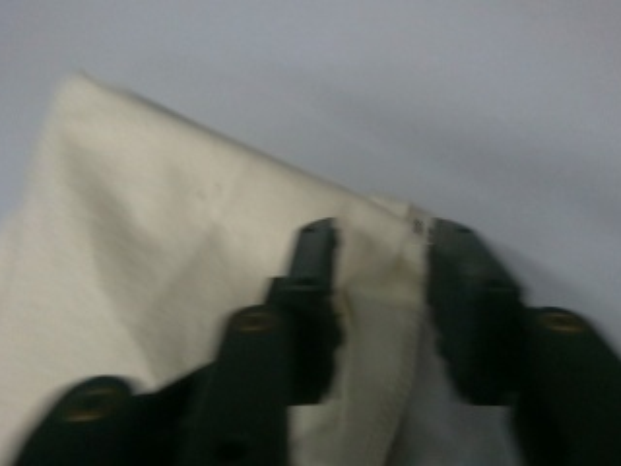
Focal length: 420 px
So how far is pixel (264, 142) from pixel (22, 109)?
[A] 0.011 m
[B] 0.047 m
[C] 0.099 m
[D] 0.023 m
Answer: C
What's the camera-distance offset of pixel (22, 109) beyond pixel (212, 222)?
[A] 0.157 m
[B] 0.078 m
[C] 0.039 m
[D] 0.315 m
Answer: C
How far from pixel (212, 222) is pixel (45, 84)?
[A] 0.101 m
[B] 0.054 m
Answer: A
So how far away from us is pixel (123, 245) in this picture?
[A] 0.014 m
[B] 0.061 m
[C] 0.029 m
[D] 0.127 m
Answer: D
which of pixel (130, 408) and pixel (45, 84) does the camera see from farther away
[A] pixel (130, 408)
[B] pixel (45, 84)
Answer: B
How far into the scene is pixel (264, 142), counting from the camera?
[A] 0.486 m
[B] 0.144 m
[C] 0.079 m
[D] 0.265 m
Answer: B
